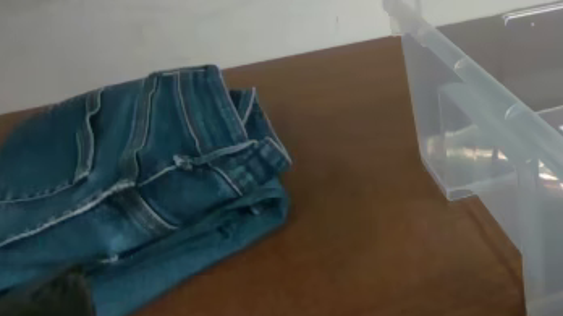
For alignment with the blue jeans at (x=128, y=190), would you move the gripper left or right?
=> left
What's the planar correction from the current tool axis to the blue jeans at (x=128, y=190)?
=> left 13.2 cm; down 11.2 cm
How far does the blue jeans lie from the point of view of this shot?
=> roughly 31.1 cm
